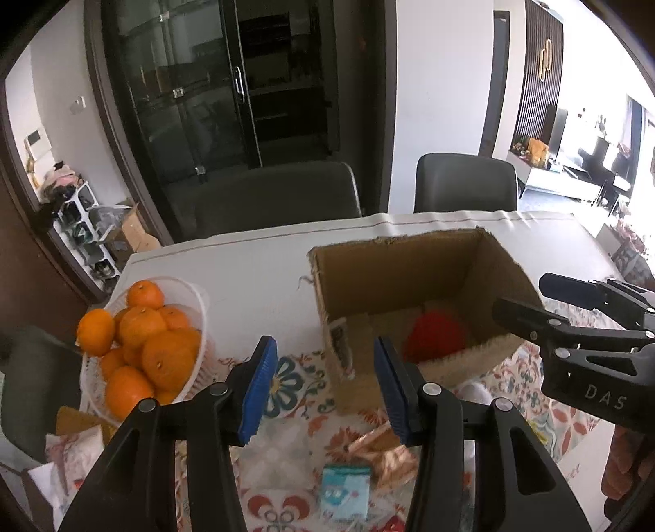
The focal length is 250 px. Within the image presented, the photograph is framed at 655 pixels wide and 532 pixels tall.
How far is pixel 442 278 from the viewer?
334mm

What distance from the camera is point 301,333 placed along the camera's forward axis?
1.221ft

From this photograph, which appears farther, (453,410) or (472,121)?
(472,121)

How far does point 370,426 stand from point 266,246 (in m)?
0.385

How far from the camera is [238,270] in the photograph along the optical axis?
46.6 cm

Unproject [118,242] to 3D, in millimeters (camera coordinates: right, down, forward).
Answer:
(-1302, -230, 1181)

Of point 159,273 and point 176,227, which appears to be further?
point 176,227

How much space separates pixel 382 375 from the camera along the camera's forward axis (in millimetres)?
92

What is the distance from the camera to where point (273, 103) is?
94.04 inches

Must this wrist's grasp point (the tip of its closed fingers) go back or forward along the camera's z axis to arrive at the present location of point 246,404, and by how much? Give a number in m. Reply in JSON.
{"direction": "back", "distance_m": 0.063}

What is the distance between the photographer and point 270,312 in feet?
1.317

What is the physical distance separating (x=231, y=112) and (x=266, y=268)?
109.8 centimetres

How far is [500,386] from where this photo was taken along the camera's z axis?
11.13 inches

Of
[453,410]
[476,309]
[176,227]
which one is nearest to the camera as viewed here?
[453,410]

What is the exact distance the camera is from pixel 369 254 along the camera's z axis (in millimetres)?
281

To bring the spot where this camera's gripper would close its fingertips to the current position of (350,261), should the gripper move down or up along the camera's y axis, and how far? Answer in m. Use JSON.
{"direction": "up", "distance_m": 0.054}

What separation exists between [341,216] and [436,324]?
347mm

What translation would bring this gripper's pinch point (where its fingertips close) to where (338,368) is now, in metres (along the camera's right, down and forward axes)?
(0.010, 0.031, 0.045)

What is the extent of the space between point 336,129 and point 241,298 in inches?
51.98

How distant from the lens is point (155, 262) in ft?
1.648

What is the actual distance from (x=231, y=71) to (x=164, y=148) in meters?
0.605

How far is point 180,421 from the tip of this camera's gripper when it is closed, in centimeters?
8.5

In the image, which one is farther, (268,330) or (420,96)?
(420,96)

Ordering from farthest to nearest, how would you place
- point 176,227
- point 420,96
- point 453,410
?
point 176,227, point 420,96, point 453,410

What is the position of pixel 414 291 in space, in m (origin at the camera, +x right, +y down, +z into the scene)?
(0.130, 0.019, 0.347)

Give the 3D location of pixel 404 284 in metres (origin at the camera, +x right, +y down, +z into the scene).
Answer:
(0.108, 0.008, 0.330)

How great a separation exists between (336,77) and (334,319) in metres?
1.381
